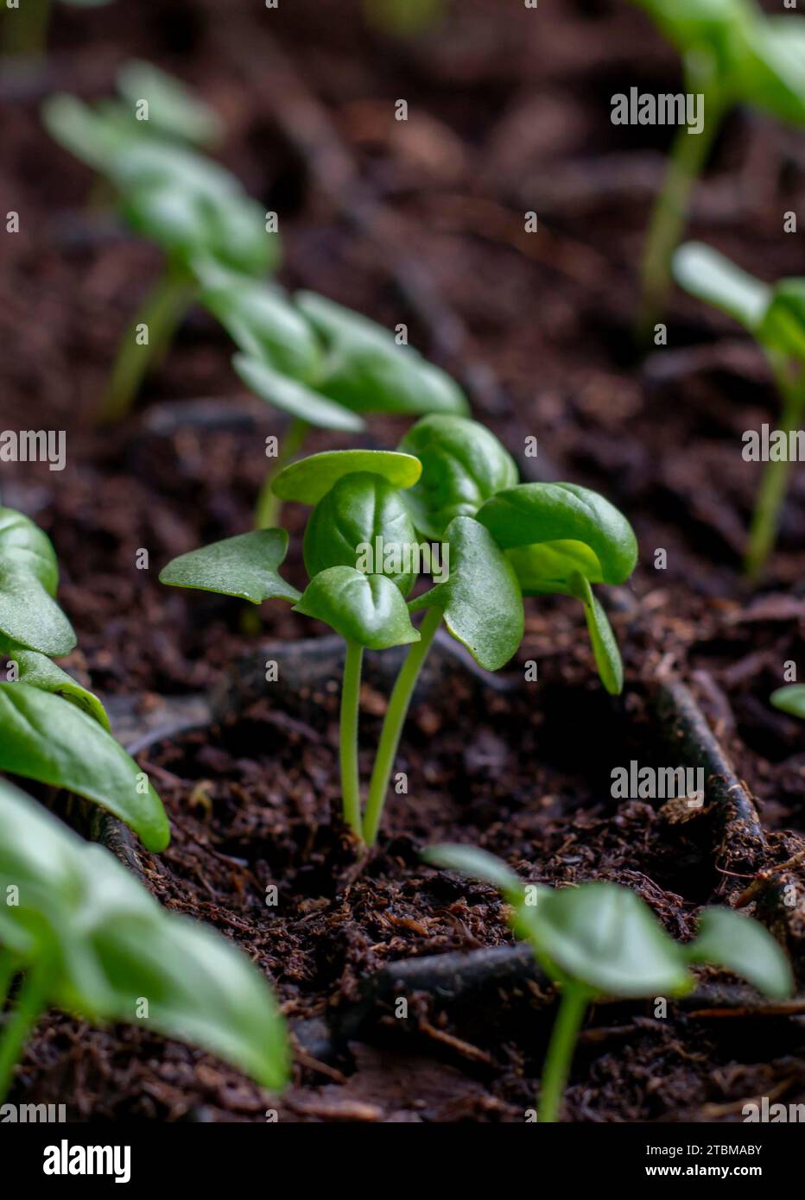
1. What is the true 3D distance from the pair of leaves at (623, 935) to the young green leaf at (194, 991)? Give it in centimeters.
2.4 cm
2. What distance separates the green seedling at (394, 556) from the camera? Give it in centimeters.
13.3 cm
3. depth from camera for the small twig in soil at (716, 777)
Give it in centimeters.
14.9 cm
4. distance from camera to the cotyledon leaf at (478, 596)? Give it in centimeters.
13.2 cm
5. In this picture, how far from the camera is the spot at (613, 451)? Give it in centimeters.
20.9 cm
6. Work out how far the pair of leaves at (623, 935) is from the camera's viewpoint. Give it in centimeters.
11.0 cm
